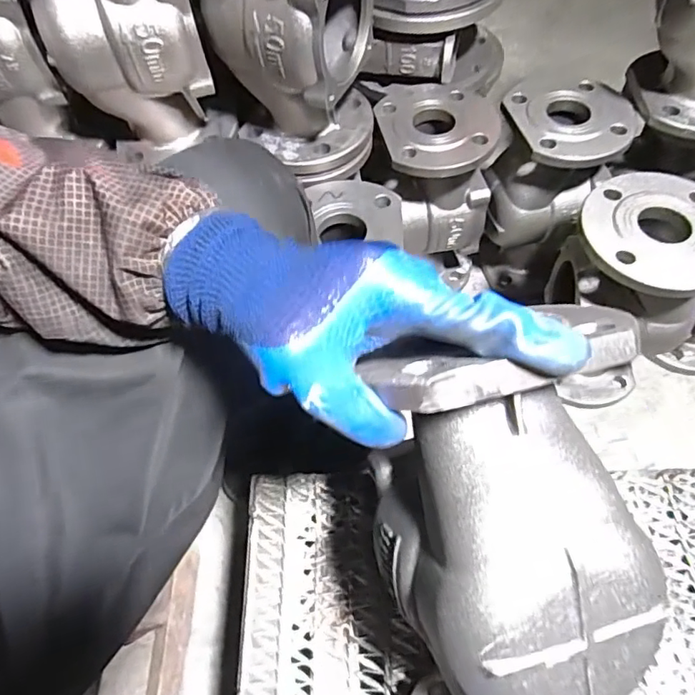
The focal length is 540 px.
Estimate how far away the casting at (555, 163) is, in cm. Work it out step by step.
Edge pixels: (544, 79), (544, 239)
True size ~ 20.7 cm
Size in the image = 239 - 79 = 160 px
Depth = focal length * true size / size in the image = 540 * 20.7 / 160 = 69.9 cm
